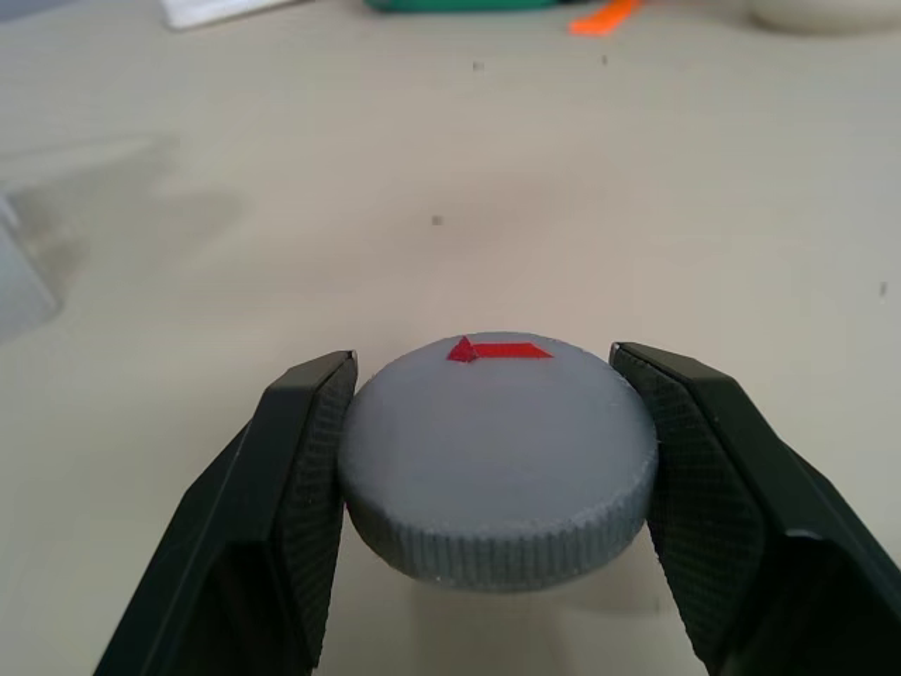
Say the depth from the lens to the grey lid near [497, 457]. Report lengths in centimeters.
7.4 centimeters.
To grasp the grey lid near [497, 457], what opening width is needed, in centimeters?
4.4 centimeters.
